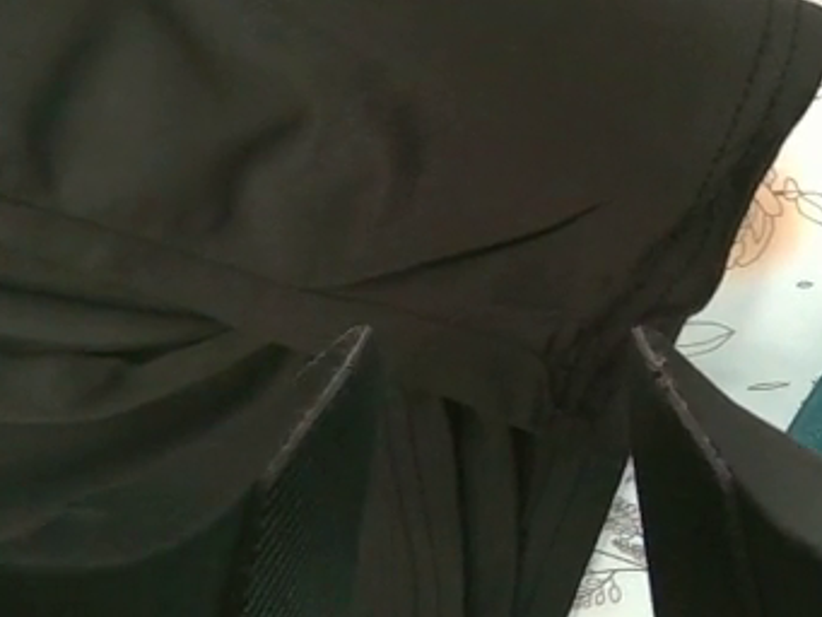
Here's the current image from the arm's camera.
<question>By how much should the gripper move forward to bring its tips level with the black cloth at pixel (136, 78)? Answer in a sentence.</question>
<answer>Projected onto the approach axis, the distance from the fingertips to the black cloth at pixel (136, 78) comes to 8.6 cm.</answer>
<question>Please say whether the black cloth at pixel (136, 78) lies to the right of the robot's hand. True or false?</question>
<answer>False.</answer>
